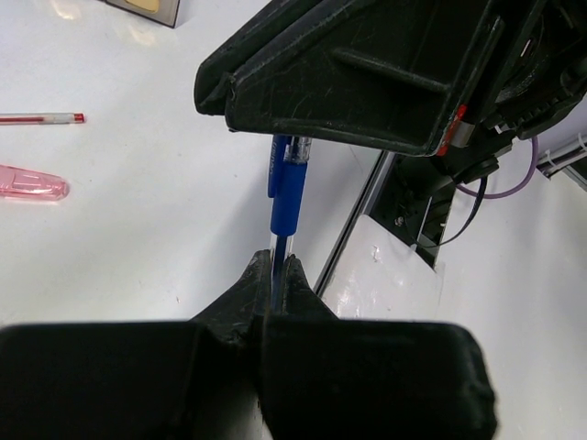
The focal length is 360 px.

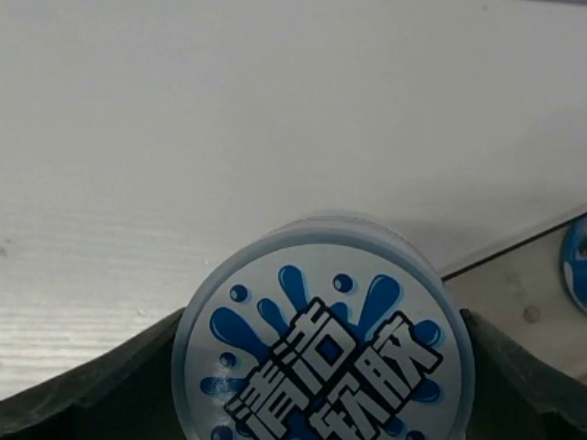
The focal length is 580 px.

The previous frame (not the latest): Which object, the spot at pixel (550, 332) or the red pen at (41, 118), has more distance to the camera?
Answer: the spot at pixel (550, 332)
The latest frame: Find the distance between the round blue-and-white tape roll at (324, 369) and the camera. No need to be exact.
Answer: 0.12 m
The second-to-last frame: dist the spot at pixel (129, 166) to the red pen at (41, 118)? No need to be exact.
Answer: 0.09 m
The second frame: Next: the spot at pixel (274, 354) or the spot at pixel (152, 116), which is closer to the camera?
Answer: the spot at pixel (274, 354)
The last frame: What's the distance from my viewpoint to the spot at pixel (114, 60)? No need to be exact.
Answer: 0.29 m
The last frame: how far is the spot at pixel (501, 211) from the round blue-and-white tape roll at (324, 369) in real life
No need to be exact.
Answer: 0.19 m
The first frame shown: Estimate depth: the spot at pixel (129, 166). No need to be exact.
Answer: 0.35 m
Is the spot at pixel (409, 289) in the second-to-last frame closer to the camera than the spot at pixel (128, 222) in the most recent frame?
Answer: nope
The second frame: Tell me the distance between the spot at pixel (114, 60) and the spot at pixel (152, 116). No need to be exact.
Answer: 0.03 m
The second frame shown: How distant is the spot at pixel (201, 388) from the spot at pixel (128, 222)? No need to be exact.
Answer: 0.17 m
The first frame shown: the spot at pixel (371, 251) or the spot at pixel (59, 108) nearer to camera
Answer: the spot at pixel (59, 108)
